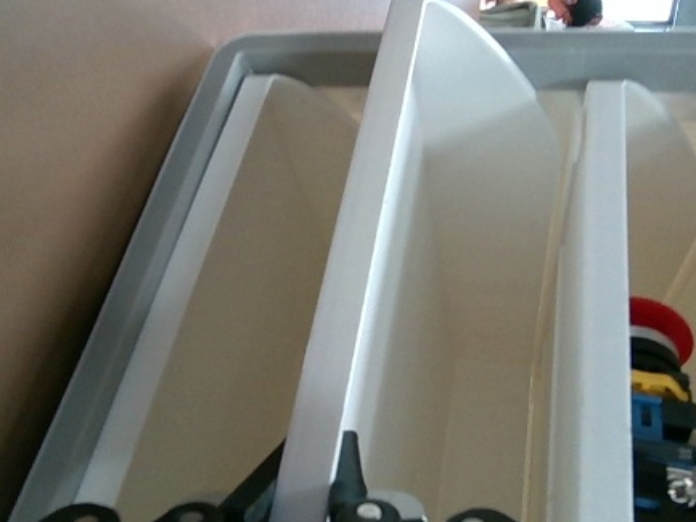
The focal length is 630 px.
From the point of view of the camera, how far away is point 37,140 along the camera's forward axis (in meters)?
0.165

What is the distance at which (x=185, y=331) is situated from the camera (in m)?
0.193

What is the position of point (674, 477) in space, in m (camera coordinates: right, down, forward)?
(0.086, 0.057, 0.165)

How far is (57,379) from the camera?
0.184 metres

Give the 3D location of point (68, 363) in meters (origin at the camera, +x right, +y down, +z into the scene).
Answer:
(-0.083, 0.031, 0.188)

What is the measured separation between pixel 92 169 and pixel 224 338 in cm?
7.0

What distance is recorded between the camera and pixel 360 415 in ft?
0.631

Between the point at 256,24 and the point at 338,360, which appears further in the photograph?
the point at 256,24

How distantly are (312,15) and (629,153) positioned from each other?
0.659 feet

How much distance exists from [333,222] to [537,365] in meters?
0.149

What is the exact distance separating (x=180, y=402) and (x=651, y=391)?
0.141 metres

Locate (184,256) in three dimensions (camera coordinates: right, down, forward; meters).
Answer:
(-0.053, -0.002, 0.201)

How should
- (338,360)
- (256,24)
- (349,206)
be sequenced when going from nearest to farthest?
(338,360) → (349,206) → (256,24)

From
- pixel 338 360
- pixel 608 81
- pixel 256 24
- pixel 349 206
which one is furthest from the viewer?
pixel 256 24

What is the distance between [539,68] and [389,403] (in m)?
0.133

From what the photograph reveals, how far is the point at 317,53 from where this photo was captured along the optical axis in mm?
233

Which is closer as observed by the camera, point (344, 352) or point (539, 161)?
point (344, 352)

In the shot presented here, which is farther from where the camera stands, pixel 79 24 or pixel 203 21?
pixel 203 21

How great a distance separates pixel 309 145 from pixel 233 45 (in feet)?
0.160

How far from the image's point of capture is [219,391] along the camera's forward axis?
0.708 feet

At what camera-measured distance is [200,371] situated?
0.663ft

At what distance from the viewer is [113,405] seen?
0.590 ft

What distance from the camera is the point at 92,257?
19.2cm
